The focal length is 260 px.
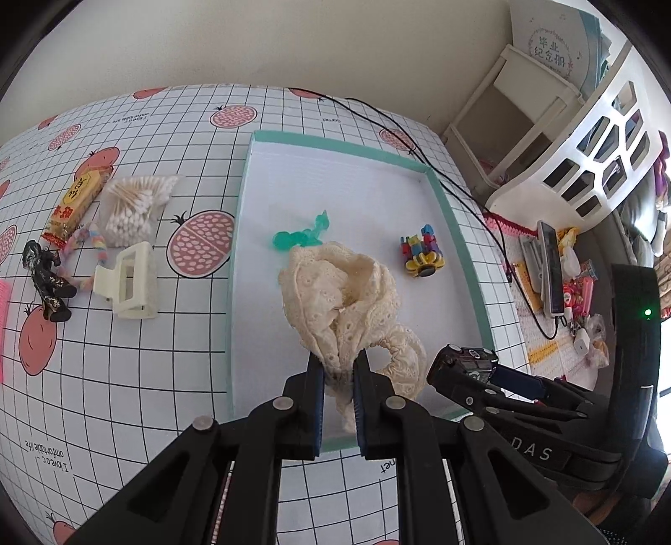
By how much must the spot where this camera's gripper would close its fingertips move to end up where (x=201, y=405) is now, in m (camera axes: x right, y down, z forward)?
(-0.108, 0.064, 0.043)

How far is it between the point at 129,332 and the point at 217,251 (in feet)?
0.39

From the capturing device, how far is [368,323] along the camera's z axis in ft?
0.36

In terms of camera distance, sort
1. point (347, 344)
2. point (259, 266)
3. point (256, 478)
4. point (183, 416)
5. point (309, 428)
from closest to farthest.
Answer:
point (256, 478), point (309, 428), point (347, 344), point (183, 416), point (259, 266)

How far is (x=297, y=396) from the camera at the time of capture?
0.08 m

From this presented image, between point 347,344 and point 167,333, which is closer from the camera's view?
point 347,344

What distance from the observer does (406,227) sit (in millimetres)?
308

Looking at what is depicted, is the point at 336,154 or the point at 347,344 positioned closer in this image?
the point at 347,344

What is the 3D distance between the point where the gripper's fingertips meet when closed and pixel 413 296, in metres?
0.17

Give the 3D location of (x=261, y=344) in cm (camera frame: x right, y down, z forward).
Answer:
(-6.2, 5.2, 20.8)

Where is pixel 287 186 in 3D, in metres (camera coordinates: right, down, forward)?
(-0.053, -0.111, 0.279)

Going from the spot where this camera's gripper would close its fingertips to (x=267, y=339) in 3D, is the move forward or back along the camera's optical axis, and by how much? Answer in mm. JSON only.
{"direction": "forward", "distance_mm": 81}

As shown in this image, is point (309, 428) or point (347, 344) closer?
point (309, 428)

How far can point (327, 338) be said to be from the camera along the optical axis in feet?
0.34

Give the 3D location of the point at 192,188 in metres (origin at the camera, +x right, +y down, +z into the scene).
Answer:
(-0.163, -0.109, 0.249)

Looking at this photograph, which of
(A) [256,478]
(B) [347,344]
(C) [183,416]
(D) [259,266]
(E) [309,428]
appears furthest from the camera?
(D) [259,266]

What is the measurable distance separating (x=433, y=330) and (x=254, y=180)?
0.859ft

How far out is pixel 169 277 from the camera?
0.678 feet

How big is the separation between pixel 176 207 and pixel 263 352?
0.18 m

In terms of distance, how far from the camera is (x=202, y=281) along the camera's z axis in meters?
0.22

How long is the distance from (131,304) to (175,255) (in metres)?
0.07

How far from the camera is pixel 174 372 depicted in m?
0.18

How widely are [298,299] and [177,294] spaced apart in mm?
157

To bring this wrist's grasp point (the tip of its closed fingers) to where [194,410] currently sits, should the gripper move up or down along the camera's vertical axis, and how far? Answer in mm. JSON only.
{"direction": "down", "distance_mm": 69}

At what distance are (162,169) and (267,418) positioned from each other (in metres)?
0.33

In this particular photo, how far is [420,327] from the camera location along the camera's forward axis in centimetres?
25.8

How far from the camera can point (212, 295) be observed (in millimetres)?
214
